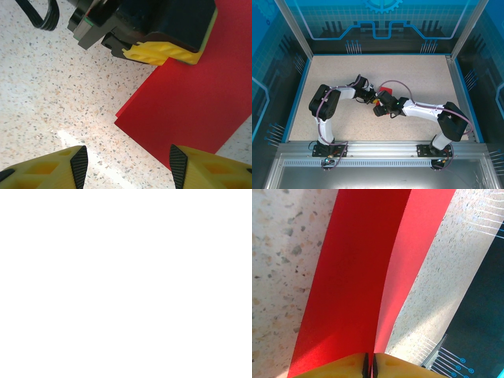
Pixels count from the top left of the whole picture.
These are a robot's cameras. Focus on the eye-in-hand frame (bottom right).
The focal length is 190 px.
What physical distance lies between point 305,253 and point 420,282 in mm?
136

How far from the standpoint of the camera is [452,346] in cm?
70.1

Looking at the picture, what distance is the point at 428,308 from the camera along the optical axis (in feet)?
0.860

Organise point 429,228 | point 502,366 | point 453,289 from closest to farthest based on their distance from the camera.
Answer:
point 429,228
point 453,289
point 502,366

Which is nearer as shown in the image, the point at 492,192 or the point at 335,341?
the point at 335,341

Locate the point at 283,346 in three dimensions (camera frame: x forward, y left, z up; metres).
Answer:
(0.076, 0.039, -0.026)

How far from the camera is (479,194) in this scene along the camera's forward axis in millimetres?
213

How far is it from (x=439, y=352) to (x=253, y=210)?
0.780m

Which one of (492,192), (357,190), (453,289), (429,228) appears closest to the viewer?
(357,190)

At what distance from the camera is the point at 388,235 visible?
6.9cm

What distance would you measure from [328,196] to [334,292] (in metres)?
0.035

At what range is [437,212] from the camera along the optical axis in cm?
14.1

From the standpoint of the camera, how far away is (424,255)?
0.160 metres

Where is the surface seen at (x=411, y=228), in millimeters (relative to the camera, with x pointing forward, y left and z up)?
(119, -20, 34)

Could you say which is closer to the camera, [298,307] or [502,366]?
[298,307]

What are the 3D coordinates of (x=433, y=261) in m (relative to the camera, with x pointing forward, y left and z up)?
(0.189, -0.054, 0.021)

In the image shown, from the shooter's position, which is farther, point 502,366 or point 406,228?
point 502,366

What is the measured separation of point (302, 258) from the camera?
0.066m

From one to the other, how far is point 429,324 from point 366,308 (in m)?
0.270

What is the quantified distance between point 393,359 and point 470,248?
0.937 ft

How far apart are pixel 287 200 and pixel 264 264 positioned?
20mm

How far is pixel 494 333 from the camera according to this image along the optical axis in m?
0.625

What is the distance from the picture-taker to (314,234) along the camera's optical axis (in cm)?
6.6
